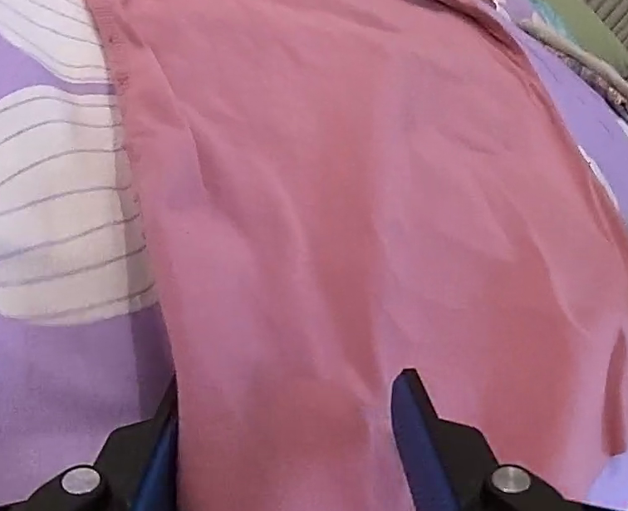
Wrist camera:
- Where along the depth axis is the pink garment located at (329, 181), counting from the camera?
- 184 mm.
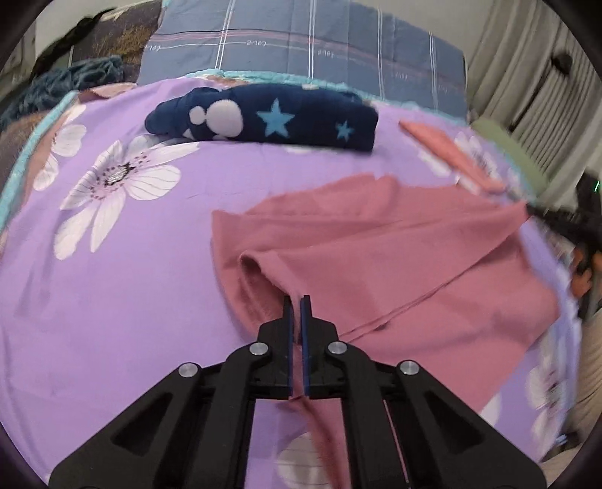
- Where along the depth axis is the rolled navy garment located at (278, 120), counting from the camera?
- 290 mm.
